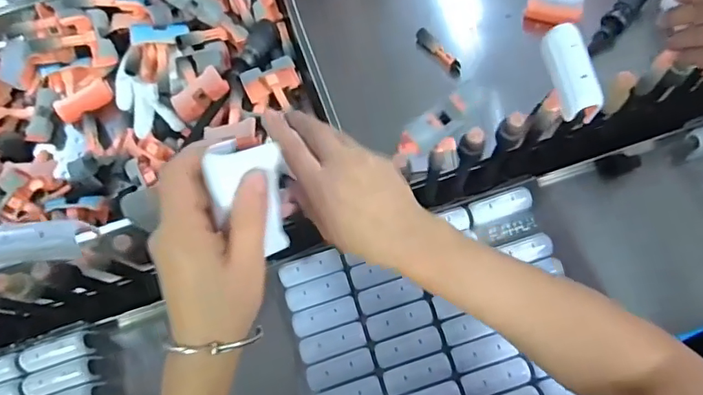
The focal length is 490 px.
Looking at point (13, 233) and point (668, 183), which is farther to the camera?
point (668, 183)

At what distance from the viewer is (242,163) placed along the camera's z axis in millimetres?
292

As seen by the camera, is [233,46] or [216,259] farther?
[233,46]

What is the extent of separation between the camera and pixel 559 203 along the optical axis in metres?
0.625

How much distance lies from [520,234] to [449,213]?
0.294 feet

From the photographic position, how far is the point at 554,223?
2.078ft

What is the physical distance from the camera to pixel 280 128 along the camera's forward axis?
36.8cm

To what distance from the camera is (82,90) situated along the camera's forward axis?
73.5cm

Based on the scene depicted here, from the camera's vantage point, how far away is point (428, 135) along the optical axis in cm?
39.1

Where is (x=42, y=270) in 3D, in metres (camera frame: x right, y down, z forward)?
(-0.276, 0.068, 0.455)

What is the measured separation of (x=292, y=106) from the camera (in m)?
0.720

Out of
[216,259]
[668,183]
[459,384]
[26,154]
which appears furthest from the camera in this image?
[26,154]

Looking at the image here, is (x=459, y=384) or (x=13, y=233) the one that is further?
(x=459, y=384)

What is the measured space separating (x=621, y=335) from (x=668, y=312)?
1.061 ft

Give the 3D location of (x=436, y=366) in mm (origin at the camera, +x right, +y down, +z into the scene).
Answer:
(95, 189, 520)

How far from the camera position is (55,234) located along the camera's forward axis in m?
0.393

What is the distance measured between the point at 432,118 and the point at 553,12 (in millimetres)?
420

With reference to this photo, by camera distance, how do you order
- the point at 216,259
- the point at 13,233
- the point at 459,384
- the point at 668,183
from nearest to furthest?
1. the point at 216,259
2. the point at 13,233
3. the point at 459,384
4. the point at 668,183

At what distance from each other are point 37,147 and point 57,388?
352 millimetres

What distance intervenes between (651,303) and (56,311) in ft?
2.322

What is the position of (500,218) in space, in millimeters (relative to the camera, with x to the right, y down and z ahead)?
(182, 27, 583)

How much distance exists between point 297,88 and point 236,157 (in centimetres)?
44.4

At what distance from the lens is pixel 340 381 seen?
1.721 ft
